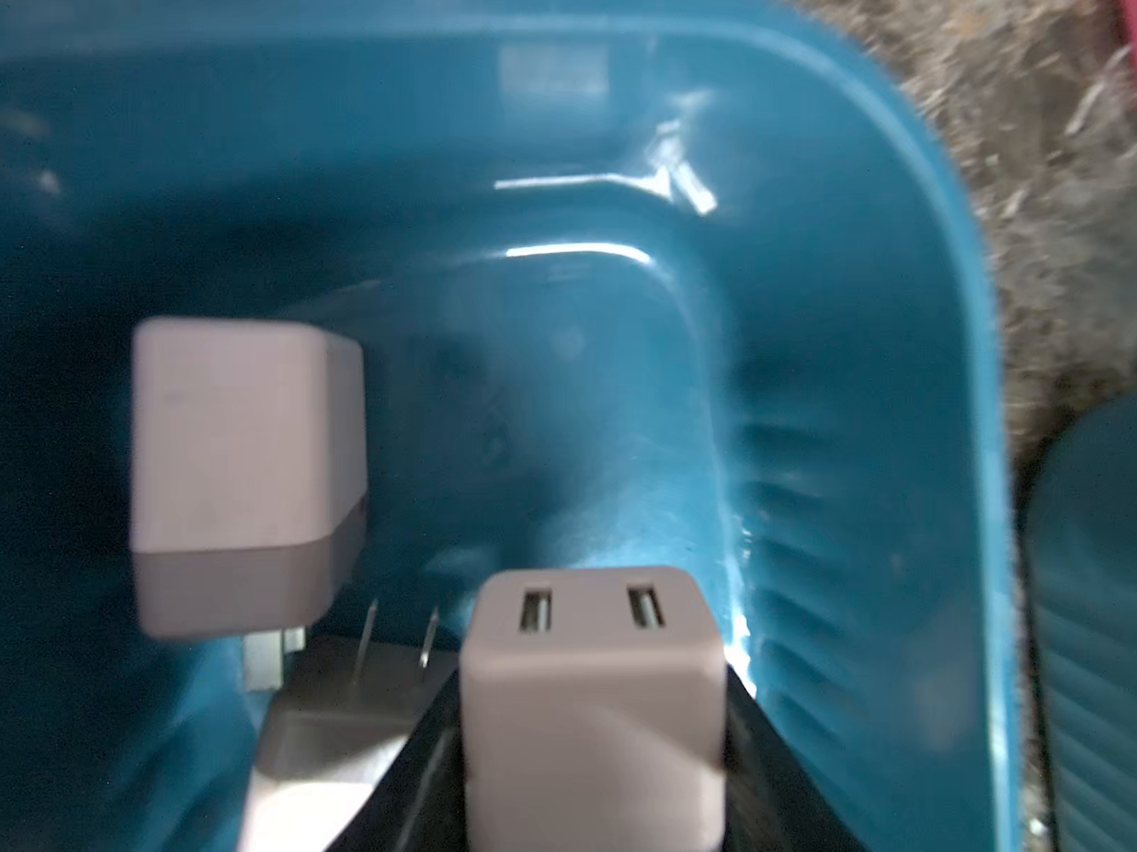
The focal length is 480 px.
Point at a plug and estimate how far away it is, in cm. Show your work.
Location: (593, 652)
Endpoints: (461, 709), (725, 709)
Size in pixels = 725 - 461 = 264 px
Actual size ≈ 3.9 cm
Distance from the camera = focal length * actual size / size in pixels = 480 * 3.9 / 264 = 7.1 cm
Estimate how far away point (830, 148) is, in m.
0.076
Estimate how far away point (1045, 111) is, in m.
0.161
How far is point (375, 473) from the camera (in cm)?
11.4
